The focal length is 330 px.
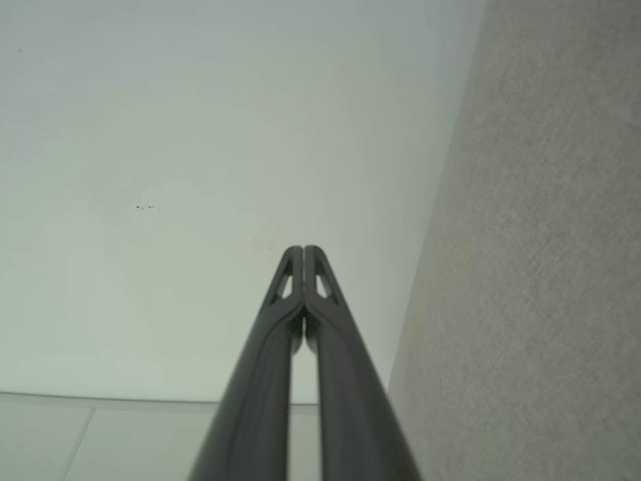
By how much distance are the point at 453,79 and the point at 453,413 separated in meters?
0.464

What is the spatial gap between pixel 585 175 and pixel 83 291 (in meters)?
0.860

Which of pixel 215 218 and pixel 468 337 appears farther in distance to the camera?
pixel 215 218

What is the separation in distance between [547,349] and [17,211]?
835mm

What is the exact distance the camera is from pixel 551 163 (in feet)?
0.595

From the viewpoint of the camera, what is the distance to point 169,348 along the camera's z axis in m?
0.775

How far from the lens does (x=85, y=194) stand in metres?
0.582

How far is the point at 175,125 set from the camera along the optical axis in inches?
20.79

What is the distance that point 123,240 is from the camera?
639mm

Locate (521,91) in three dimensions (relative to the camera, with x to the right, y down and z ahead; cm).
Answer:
(12.5, -9.3, 20.6)

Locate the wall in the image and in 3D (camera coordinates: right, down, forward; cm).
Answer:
(109, 200), at (-40.3, -7.7, 59.1)

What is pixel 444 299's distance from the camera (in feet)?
1.043

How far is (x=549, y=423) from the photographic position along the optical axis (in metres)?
0.181

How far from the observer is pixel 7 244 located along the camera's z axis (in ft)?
2.032

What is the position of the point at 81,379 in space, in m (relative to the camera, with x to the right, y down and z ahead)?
(-0.648, 0.380, 0.830)

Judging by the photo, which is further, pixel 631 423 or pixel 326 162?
pixel 326 162

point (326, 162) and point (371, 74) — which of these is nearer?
point (371, 74)

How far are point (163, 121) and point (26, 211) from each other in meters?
0.353
